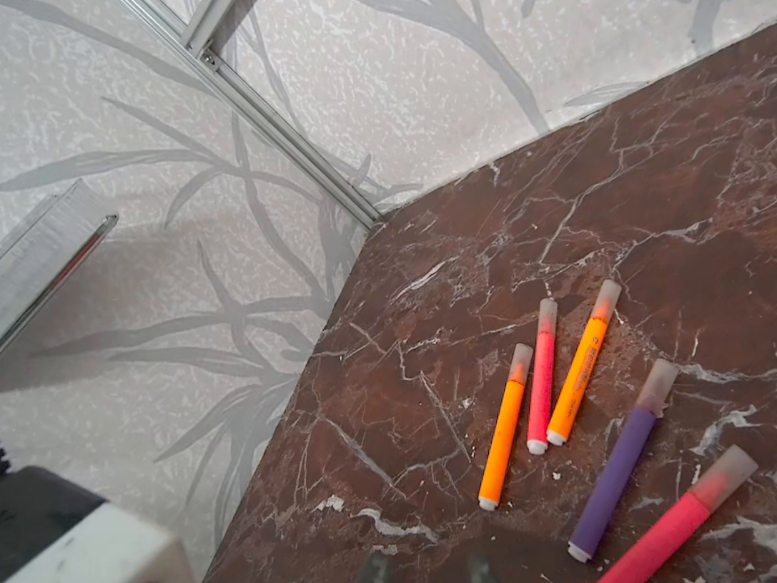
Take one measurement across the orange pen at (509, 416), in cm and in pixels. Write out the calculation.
Actual size ~ 13.4 cm
Edges: (486, 509), (527, 345)
Size in the image = sqrt((527 - 486)**2 + (509 - 345)**2) = 169 px
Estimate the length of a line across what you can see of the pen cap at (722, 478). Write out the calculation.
Actual size ~ 3.5 cm
Edges: (700, 502), (747, 454)
Size in the image = sqrt((747 - 700)**2 + (502 - 454)**2) = 67 px
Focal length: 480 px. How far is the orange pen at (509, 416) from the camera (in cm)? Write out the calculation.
Distance from the camera = focal length * actual size / size in the image = 480 * 13.4 / 169 = 38.1 cm
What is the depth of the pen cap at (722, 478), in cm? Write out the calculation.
Distance from the camera = focal length * actual size / size in the image = 480 * 3.5 / 67 = 25.1 cm
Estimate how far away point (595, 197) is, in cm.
49.0
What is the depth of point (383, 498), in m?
0.464
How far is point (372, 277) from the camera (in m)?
0.767
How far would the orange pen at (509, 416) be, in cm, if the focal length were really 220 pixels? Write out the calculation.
Distance from the camera = focal length * actual size / size in the image = 220 * 13.4 / 169 = 17.4 cm
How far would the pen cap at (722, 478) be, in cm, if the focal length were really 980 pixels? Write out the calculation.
Distance from the camera = focal length * actual size / size in the image = 980 * 3.5 / 67 = 51.2 cm
